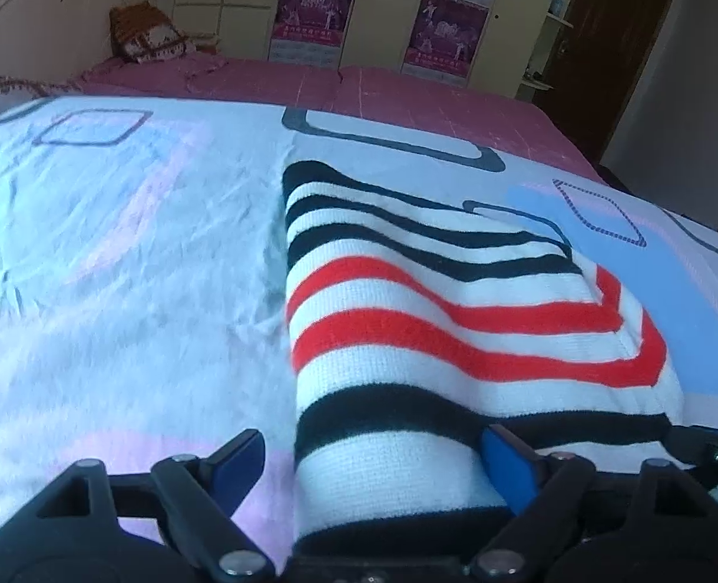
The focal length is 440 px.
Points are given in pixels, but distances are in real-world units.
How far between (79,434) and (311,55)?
8.046 ft

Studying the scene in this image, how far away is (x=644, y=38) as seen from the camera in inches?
96.10

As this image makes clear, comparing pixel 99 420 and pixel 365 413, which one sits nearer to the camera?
pixel 365 413

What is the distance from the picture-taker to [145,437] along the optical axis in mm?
152

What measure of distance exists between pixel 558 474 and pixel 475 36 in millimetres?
2642

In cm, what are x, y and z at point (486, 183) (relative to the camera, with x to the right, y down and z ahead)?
(12.9, -11.2, 42.5)

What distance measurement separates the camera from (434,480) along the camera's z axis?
116mm

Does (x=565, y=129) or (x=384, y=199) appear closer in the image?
(x=384, y=199)

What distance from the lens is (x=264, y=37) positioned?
2073 millimetres

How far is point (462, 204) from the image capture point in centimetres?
37.6

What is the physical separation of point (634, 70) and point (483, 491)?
3769 millimetres

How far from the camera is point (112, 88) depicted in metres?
1.08

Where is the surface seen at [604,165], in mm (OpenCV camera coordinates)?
(2064, -1122, 3213)

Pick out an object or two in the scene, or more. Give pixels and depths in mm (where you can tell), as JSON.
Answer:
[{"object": "pink bedspread", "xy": [384, 87], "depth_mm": 1506}, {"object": "dark door", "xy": [620, 22], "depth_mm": 2376}, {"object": "patterned bed sheet", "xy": [90, 287], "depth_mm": 204}, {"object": "cream headboard", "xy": [2, 22]}]

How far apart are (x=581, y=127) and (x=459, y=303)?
3513 mm

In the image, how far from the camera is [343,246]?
0.20 m

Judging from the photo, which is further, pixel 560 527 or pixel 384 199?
pixel 384 199

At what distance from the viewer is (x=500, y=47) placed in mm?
2208
